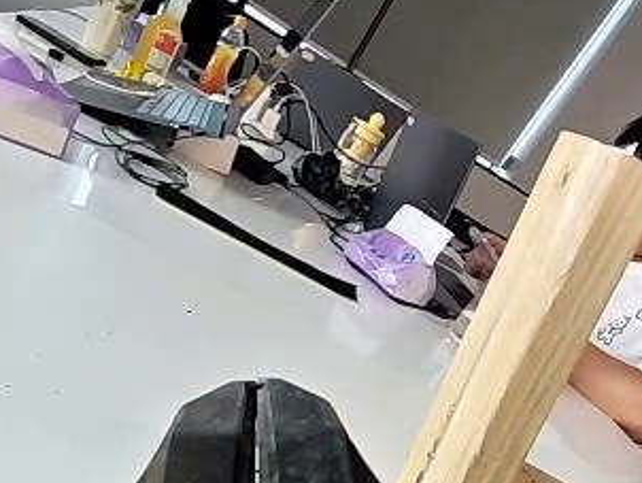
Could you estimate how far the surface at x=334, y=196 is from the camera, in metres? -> Its depth is about 1.332 metres.
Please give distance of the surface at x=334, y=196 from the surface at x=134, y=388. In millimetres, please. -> They're about 985 millimetres apart.
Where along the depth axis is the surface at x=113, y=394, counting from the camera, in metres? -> Maybe 0.353 metres.
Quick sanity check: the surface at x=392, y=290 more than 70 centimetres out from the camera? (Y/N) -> Y
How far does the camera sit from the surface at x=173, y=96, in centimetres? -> Approximately 107.7 centimetres.
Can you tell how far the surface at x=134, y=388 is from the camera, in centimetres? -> 37.2 centimetres, roughly.
